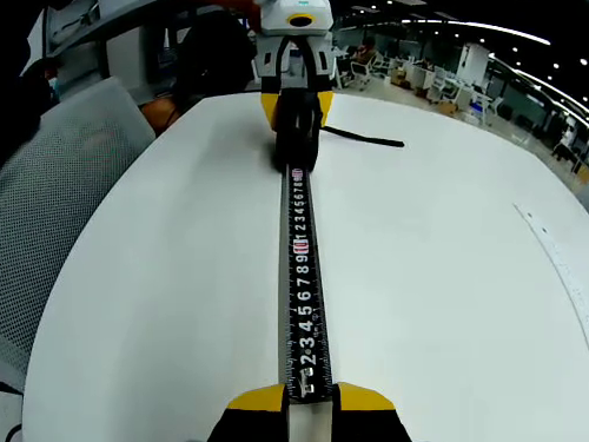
**how far is the spot at x=448, y=189 from the spot at x=398, y=342 in real life
(Unit: mm)**
229

**how far is the spot at x=257, y=330 from the spot at x=295, y=362 in real life
(Unit: mm)**
35

**how far is the spot at x=492, y=317 from the spot at x=291, y=288 in real life
(Unit: mm)**
168

**Is the spot at x=448, y=189 out past 200mm from the camera? (Y/N)**
Y

**By what amount is the spot at x=355, y=265 deeper than the spot at x=398, y=342 (mm)?**
46

